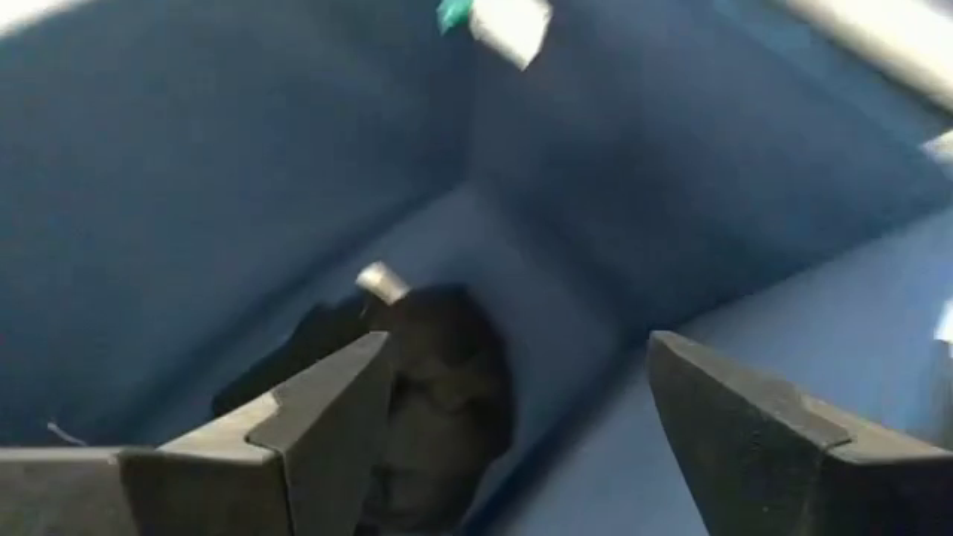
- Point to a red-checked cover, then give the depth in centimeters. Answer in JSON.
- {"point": null, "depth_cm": null}
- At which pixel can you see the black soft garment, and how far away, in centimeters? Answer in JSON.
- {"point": [432, 402], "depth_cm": 29.7}
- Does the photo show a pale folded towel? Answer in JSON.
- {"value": false}
